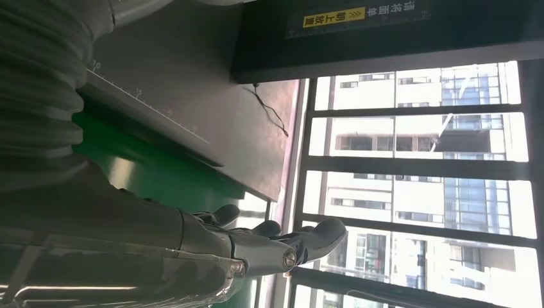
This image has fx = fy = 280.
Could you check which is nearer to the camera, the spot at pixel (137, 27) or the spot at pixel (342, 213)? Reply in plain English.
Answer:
Between the spot at pixel (137, 27) and the spot at pixel (342, 213), the one more in the foreground is the spot at pixel (137, 27).
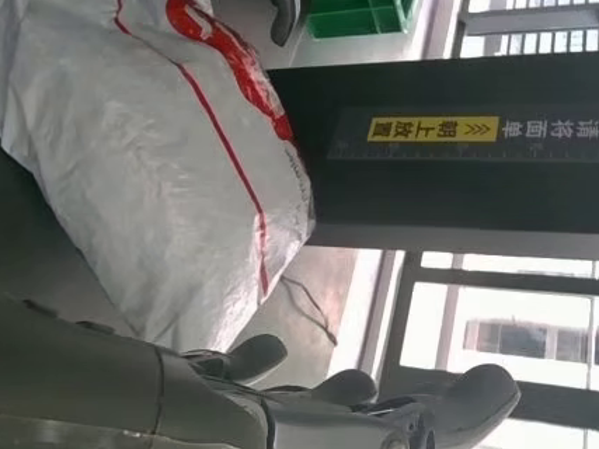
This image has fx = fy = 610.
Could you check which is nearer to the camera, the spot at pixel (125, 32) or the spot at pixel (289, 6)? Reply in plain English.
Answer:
Between the spot at pixel (125, 32) and the spot at pixel (289, 6), the one more in the foreground is the spot at pixel (125, 32).
